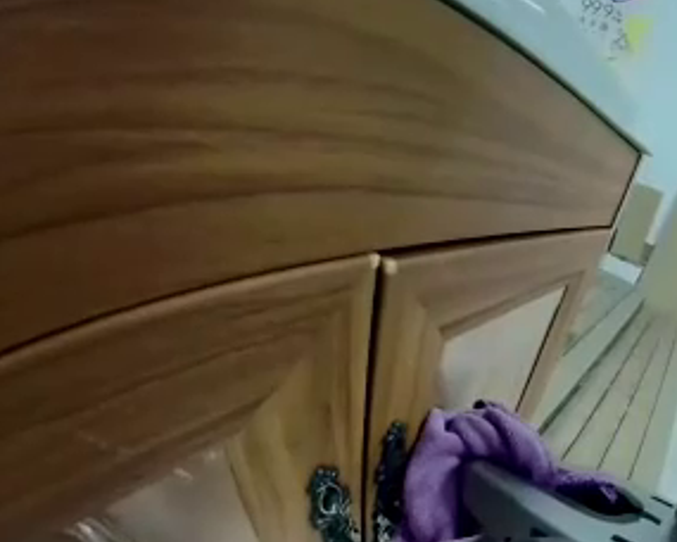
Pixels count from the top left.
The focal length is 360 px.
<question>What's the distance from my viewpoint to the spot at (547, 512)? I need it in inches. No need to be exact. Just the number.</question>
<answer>4</answer>
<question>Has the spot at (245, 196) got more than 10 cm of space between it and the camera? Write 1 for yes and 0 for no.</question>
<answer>0</answer>
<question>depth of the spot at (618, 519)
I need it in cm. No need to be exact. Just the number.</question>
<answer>9</answer>
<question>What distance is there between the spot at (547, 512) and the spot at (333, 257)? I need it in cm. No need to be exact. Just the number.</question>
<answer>13</answer>
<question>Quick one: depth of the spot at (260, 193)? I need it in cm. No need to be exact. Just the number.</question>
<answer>8</answer>
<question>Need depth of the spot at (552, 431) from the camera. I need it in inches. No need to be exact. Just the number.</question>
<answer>28</answer>
